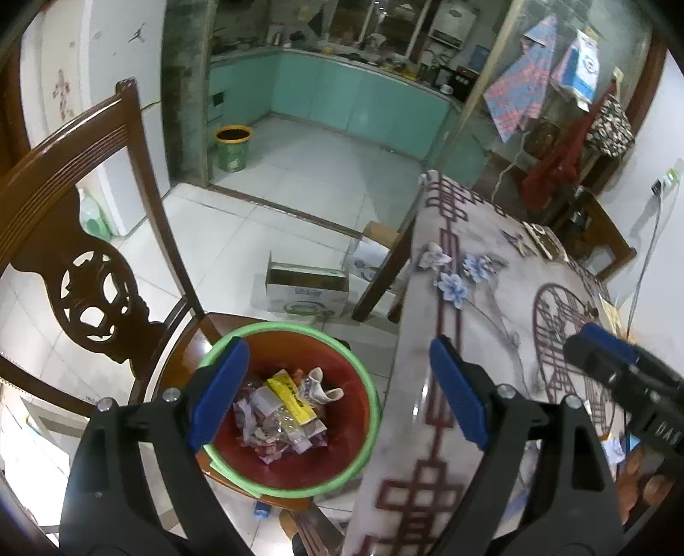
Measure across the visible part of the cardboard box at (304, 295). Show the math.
Actual size ≈ 20.9 cm
Edge pixels: (301, 315), (310, 267)
Size in the image = √((310 - 301)² + (315 - 267)²) = 49 px
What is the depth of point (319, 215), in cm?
153.4
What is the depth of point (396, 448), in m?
0.23
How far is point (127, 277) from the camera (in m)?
0.33
